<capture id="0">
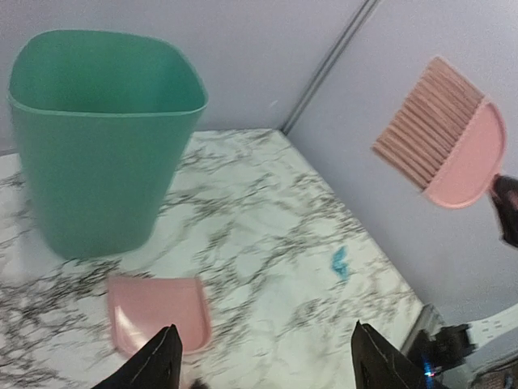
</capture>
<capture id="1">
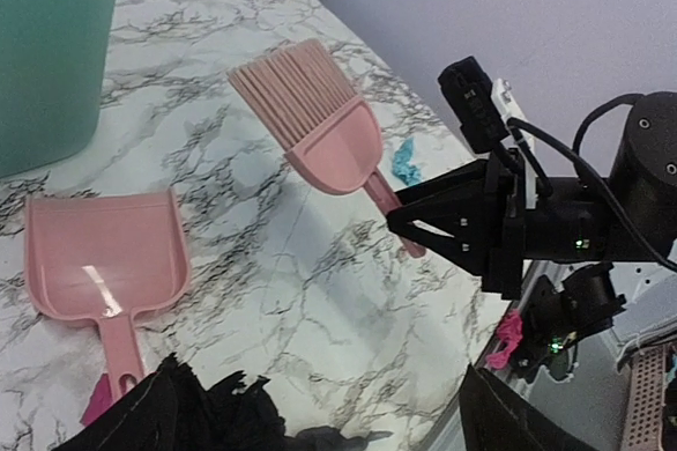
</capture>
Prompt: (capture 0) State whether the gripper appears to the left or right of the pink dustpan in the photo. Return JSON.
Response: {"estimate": "right"}

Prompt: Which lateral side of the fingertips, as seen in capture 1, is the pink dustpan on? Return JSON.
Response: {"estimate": "left"}

